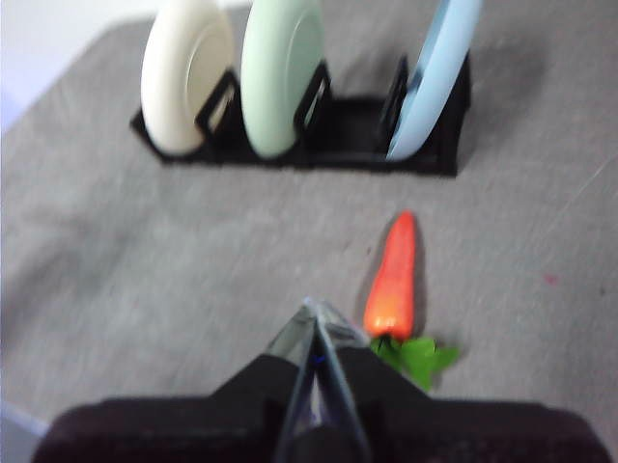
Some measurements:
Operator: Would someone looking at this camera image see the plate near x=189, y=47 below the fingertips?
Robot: no
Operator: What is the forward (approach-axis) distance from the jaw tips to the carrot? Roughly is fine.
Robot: 19 centimeters
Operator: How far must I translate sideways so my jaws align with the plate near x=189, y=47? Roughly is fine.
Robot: 13 centimeters to the left
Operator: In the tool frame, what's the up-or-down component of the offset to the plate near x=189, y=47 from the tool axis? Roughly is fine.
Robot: 9 centimeters up
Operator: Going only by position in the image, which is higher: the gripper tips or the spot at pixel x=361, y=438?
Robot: the gripper tips
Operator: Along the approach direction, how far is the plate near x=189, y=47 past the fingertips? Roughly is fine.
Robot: 38 centimeters
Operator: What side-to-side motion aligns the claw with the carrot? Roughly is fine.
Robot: 6 centimeters to the right
